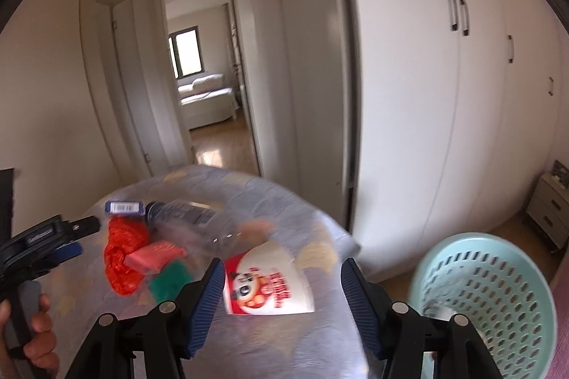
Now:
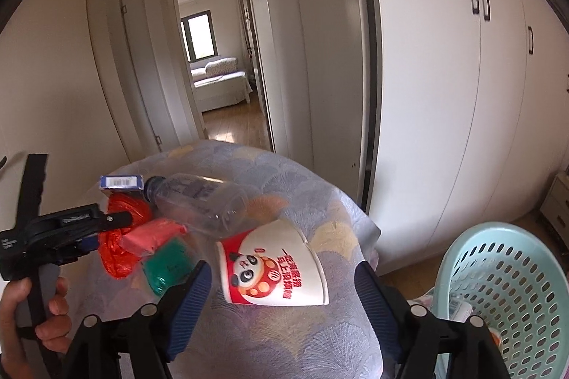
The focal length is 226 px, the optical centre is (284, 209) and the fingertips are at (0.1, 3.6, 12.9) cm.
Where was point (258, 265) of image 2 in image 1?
[253, 281]
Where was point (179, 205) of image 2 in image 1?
[178, 229]
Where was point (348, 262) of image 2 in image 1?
[329, 276]
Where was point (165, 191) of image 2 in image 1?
[165, 216]
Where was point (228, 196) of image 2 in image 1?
[223, 222]
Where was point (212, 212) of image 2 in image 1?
[210, 236]
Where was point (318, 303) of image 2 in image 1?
[305, 311]
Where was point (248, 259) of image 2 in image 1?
[246, 276]
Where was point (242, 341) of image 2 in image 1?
[241, 346]
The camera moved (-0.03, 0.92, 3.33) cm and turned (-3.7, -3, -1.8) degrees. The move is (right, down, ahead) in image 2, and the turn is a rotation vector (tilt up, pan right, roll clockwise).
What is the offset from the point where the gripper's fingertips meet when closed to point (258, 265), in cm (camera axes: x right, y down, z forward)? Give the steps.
Same point in image 1: (253, 281)
Lens distortion: small
With the camera's turn undone = (253, 281) rotated by (3.7, 3, 1.8) degrees = (263, 264)
Disparity in x = 263 - 258 = 5 px, too small to triangulate
Depth: about 15.6 cm
Right of the camera: about -1.9 cm
Down from the camera: about 4.0 cm
From the fingertips = (right, down, depth) - fingertips = (-1.9, 4.0, 15.6) - (0.1, 3.6, 12.9) = (-2.0, 0.4, 2.7) cm
Between the fingers? no
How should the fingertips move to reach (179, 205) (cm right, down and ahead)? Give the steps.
Same point in image 1: (178, 229)
Lens distortion: small
With the camera's turn undone = (178, 229) rotated by (3.7, 3, 1.8) degrees = (192, 211)
Disparity in x = 192 - 179 = 13 px
Pixels from centre = 192 - 284 = -92 px
Depth = (focal length * move right - pixels from centre * move ahead) / disparity = (226 * (-0.03) - (-92) * 3.33) / 13 = (-6.78 - (-306.36)) / 13 = 299.58 / 13 = 23.0 cm
Right of the camera: about -11.6 cm
Down from the camera: about -0.4 cm
From the fingertips = (right, down, depth) - fingertips = (-11.6, -0.4, 23.0) - (0.1, 3.6, 12.9) = (-11.7, -4.0, 10.1) cm
Between the fingers? no
